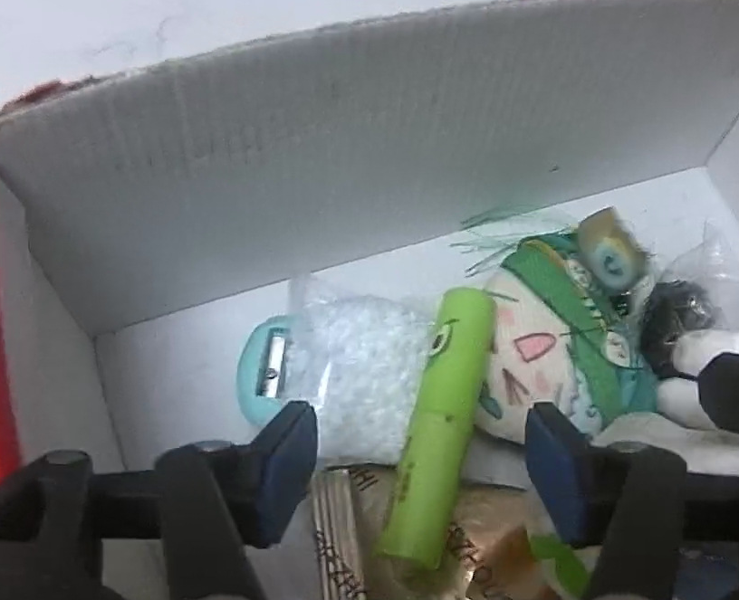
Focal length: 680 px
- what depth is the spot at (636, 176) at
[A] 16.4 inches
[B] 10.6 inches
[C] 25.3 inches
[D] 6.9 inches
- B
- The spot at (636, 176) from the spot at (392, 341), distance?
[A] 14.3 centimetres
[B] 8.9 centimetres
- A
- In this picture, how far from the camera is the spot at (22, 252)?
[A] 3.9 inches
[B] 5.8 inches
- B
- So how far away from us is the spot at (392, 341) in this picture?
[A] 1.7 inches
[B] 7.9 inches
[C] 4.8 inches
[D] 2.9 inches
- B
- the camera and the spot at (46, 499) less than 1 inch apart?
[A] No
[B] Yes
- A
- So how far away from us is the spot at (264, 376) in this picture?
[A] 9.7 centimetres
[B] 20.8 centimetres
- B
